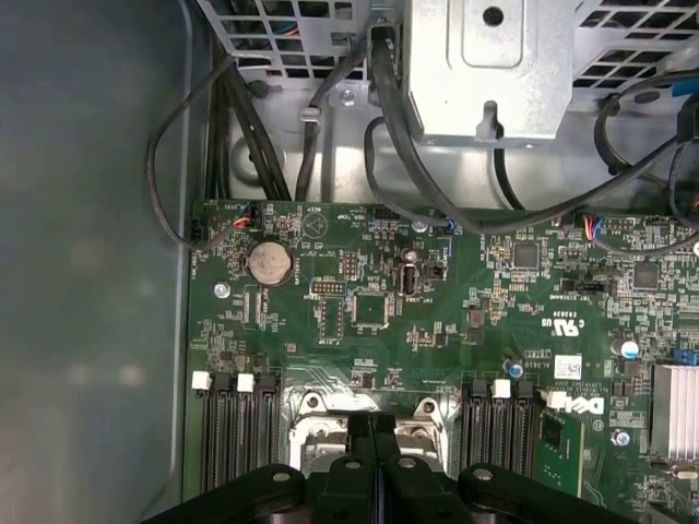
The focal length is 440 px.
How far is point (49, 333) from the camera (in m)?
0.12
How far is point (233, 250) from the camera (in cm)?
21.0
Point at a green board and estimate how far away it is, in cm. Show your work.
Location: (387, 313)
Edge pixels: (189, 330), (651, 374)
Size in pixels = sqrt((651 - 189)**2 + (374 - 330)**2) = 464 px
True size ~ 22.4 cm
Depth = focal length * true size / size in pixels = 440 * 22.4 / 464 = 21.2 cm
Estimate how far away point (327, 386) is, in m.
0.21
